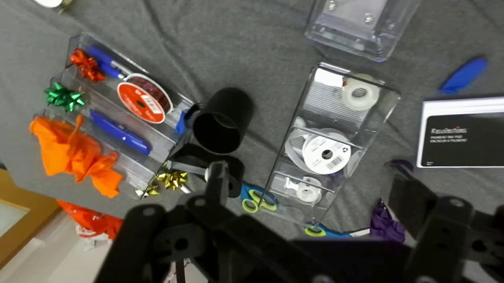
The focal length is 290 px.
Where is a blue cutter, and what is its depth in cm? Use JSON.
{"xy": [120, 131], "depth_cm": 58.4}
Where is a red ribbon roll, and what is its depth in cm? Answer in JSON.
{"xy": [141, 103], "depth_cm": 52.4}
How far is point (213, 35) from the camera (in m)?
0.47
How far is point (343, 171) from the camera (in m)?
0.54
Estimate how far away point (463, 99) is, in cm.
41.2
